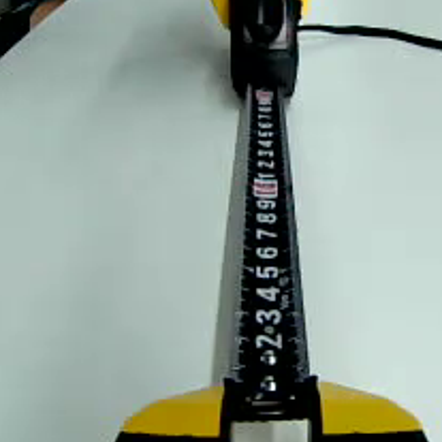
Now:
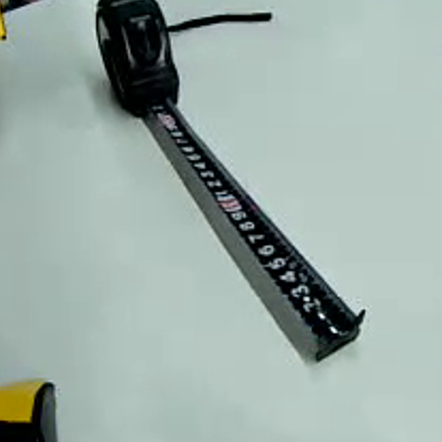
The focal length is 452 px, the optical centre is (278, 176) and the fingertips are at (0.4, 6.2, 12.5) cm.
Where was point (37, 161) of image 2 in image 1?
[126, 122]
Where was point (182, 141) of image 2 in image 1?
[263, 118]
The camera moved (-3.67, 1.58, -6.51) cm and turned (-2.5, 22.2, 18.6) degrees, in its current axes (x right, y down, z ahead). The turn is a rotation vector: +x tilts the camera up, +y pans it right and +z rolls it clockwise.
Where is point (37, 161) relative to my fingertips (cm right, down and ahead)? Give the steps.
Same point in image 1: (126, 122)
Lens distortion: too large to triangulate
Depth ≈ 29.4 cm
Right of the camera ≈ -17.5 cm
Down from the camera ≈ -1.1 cm
From the fingertips = (right, down, depth) − fingertips = (-17.5, -1.1, 29.4) − (0.4, 6.2, 12.5) = (-17.9, -7.3, 16.9) cm
Between the fingers? no
